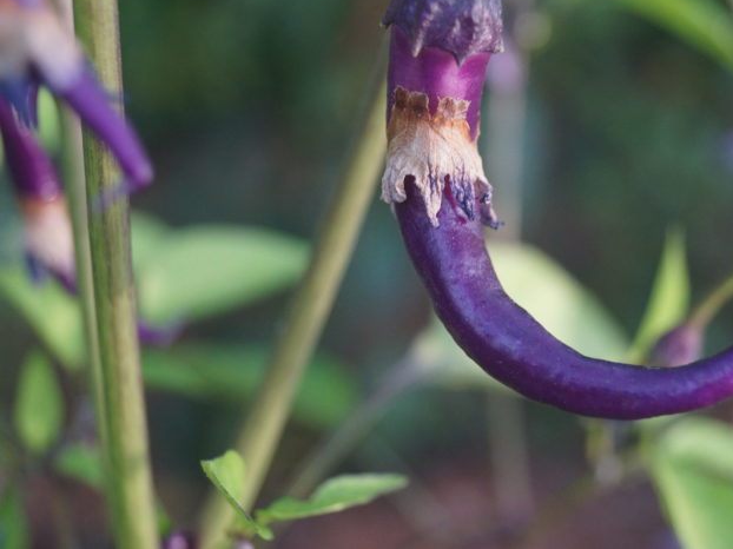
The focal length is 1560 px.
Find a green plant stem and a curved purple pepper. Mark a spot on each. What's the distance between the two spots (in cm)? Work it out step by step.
Green plant stem: pixel (303, 317), depth ≈ 17.9 cm
Curved purple pepper: pixel (554, 358), depth ≈ 14.6 cm
Difference across the image ≈ 2.7 cm
Depth difference = 17.9 - 14.6 = 3.3 cm
Straight-line distance = √(difference across the image² + depth difference²) = √(2.7² + 3.3²) = 4.3 cm
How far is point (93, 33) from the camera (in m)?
0.146
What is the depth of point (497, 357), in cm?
14.7
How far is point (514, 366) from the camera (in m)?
0.147
